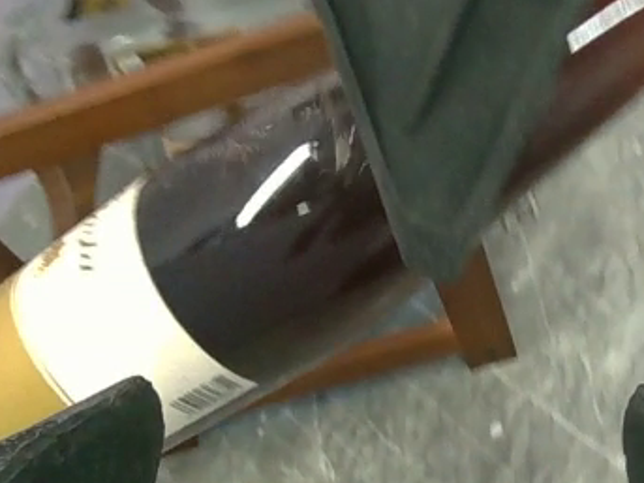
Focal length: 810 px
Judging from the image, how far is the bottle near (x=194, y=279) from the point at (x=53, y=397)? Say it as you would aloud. six centimetres
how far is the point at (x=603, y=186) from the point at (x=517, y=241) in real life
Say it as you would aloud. seven centimetres
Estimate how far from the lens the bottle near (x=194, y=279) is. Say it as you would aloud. twenty-three centimetres
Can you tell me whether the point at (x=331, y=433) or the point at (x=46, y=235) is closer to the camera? the point at (x=331, y=433)
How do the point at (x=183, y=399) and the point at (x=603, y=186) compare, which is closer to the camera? the point at (x=183, y=399)
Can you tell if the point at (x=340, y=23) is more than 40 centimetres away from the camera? nope
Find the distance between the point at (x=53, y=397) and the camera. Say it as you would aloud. twenty-four centimetres
